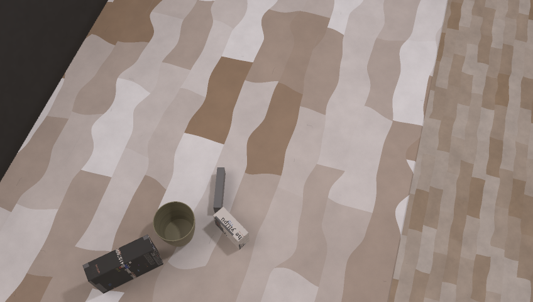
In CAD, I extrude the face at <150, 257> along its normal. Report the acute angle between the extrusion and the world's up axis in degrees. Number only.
90
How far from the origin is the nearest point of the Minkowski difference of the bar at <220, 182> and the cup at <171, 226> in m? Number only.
0.032
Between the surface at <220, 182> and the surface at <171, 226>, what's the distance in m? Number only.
0.094
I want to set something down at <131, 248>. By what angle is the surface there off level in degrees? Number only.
0
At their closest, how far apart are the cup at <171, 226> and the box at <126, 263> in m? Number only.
0.010
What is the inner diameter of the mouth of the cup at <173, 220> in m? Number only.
0.055
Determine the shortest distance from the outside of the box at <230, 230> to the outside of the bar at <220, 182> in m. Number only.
0.006
